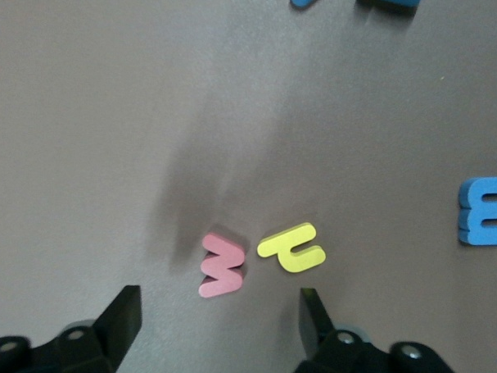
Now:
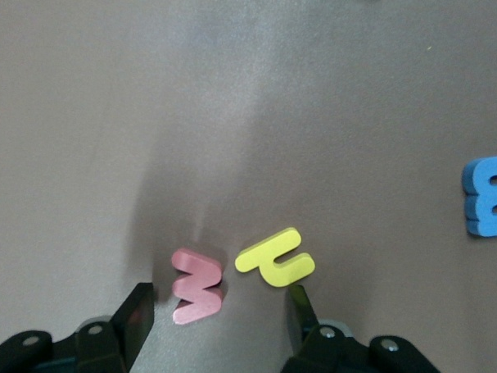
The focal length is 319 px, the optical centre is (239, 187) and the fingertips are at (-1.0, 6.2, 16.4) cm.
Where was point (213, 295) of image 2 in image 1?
[235, 274]
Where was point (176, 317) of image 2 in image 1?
[202, 291]
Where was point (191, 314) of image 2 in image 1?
[215, 289]
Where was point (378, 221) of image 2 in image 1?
[383, 224]
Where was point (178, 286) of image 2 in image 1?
[206, 264]
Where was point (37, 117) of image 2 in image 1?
[93, 107]
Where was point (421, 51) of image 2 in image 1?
[435, 80]
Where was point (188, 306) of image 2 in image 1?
[213, 282]
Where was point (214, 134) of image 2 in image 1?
[248, 135]
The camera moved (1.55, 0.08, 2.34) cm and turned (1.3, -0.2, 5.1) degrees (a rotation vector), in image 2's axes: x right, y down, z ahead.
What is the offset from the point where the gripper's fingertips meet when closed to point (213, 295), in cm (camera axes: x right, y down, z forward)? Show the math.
In image 1: (235, 274)
Lens distortion: small
Without the rotation = (235, 274) rotated by (-1.3, 0.2, -5.1) degrees = (244, 282)
Parallax in x = 244 - 213 = 31 px
Pixels from centre = 244 - 239 = 5 px
Depth = (focal length * move right - pixels from centre * move ahead) / parallax = (319 * 1.55 - 5 * 2.34) / 31 = (494.45 - 11.7) / 31 = 482.75 / 31 = 15.6 cm
Right of the camera = (x - centre x) * depth / focal length = (213 - 239) * 15.6 / 319 = -1.3 cm
Down from the camera = (y - centre y) * depth / focal length = (295 - 187) * 15.6 / 319 = 5.3 cm
From the fingertips = (right, down, depth) - fingertips = (-1.3, 5.3, 15.6) - (-1.0, 6.2, 16.4) = (-0.3, -0.9, -0.8) cm
Would the fingertips close on that exact spot? maybe
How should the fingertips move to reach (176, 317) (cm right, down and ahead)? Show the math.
In image 1: (202, 291)
Lens distortion: small
Without the rotation = (202, 291) rotated by (-1.3, 0.2, -5.1) degrees = (213, 302)
Parallax in x = 213 - 176 = 37 px
Pixels from centre = 213 - 239 = -26 px
Depth = (focal length * move right - pixels from centre * move ahead) / parallax = (319 * 1.55 - (-26) * 2.34) / 37 = (494.45 - (-60.84)) / 37 = 555.29 / 37 = 15.0 cm
Right of the camera = (x - centre x) * depth / focal length = (176 - 239) * 15.0 / 319 = -3.0 cm
Down from the camera = (y - centre y) * depth / focal length = (317 - 187) * 15.0 / 319 = 6.1 cm
From the fingertips = (right, down, depth) - fingertips = (-3.0, 6.1, 15.0) - (-1.0, 6.2, 16.4) = (-2.0, -0.1, -1.4) cm
Would the fingertips close on that exact spot? yes
